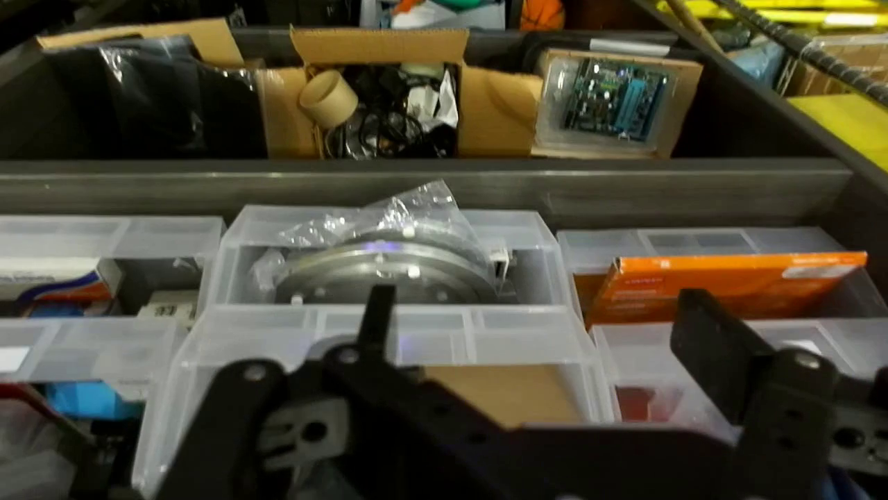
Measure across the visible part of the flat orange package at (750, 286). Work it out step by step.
True size ≈ 22.7 cm
Edge pixels: (598, 291), (839, 284)
Size in the image = √((839 − 598)² + (291 − 284)²) = 241 px
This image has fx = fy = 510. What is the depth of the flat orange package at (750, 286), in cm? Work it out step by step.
Distance = focal length × true size ÷ size in the image = 510 × 22.7 ÷ 241 = 48.0 cm
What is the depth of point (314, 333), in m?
0.344
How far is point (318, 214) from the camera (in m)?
0.441
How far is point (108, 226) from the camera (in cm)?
45.3
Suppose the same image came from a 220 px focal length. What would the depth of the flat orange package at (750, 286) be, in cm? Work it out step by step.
Distance = focal length × true size ÷ size in the image = 220 × 22.7 ÷ 241 = 20.7 cm
